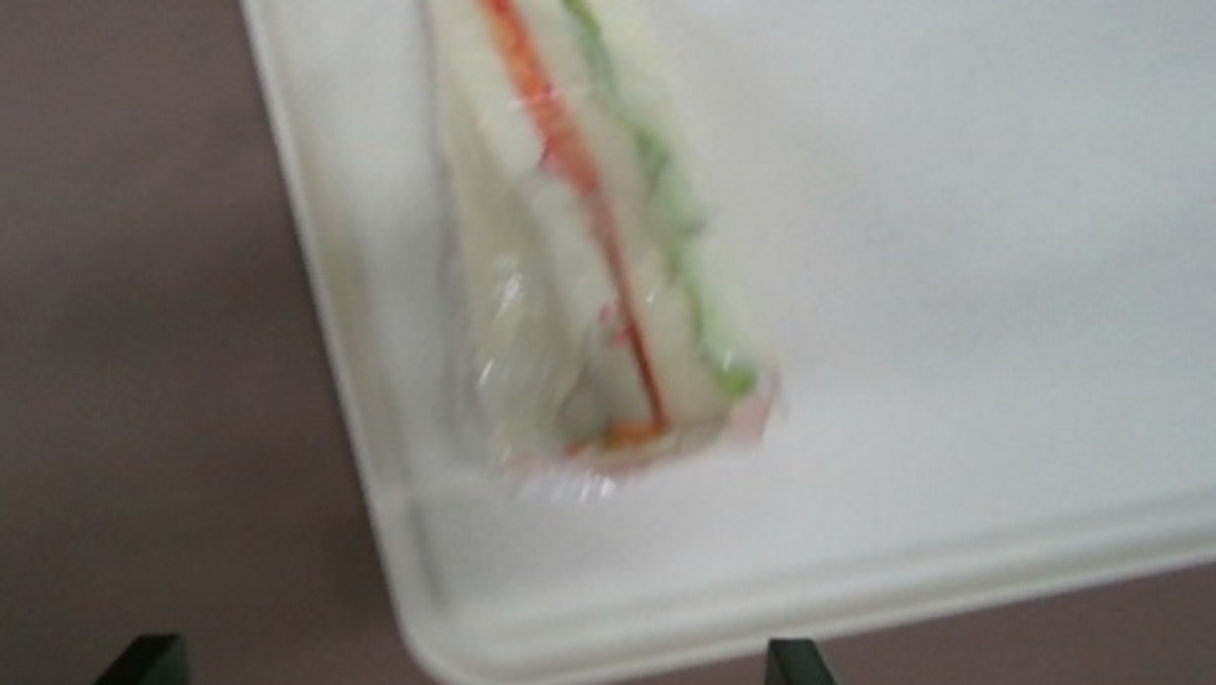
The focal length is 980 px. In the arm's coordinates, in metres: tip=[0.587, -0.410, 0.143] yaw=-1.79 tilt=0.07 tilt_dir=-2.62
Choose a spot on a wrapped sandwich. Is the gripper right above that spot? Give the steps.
Wrapped sandwich: at (587, 212)
Going straight down, the gripper lands at: (495, 415)
Error right in the image ≈ 0.028 m
Error up in the image ≈ 0.062 m
Image right, in the arm's axes = (cos(yaw), sin(yaw)) = (cos(-1.79), sin(-1.79)) = (-0.217, -0.976)
Image up, in the arm's axes = (-sin(yaw), cos(yaw)) = (0.976, -0.217)
Move = error right * image right + error up * image up = 0.028 * (-0.217, -0.976) + 0.062 * (0.976, -0.217) = (0.054, -0.041) m
Target = tip + move = (0.587, -0.410) + (0.054, -0.041) = (0.641, -0.451) m
Length of the move = sqrt(0.054^2 + (-0.041)^2) = 0.068 m
Lined up (within 0.02 m)? 0.068 >= 0.02, so no
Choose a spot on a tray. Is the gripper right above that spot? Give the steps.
Tray: at (1003, 99)
Going straight down, the gripper lands at: (495, 415)
Error right in the image ≈ 0.152 m
Error up in the image ≈ 0.092 m
Image right, in the arm's axes = (cos(yaw), sin(yaw)) = (cos(-1.79), sin(-1.79)) = (-0.217, -0.976)
Image up, in the arm's axes = (-sin(yaw), cos(yaw)) = (0.976, -0.217)
Move = error right * image right + error up * image up = 0.152 * (-0.217, -0.976) + 0.092 * (0.976, -0.217) = (0.057, -0.168) m
Target = tip + move = (0.587, -0.410) + (0.057, -0.168) = (0.644, -0.578) m
Length of the move = sqrt(0.057^2 + (-0.168)^2) = 0.177 m
Lined up (within 0.02 m)? 0.177 >= 0.02, so no
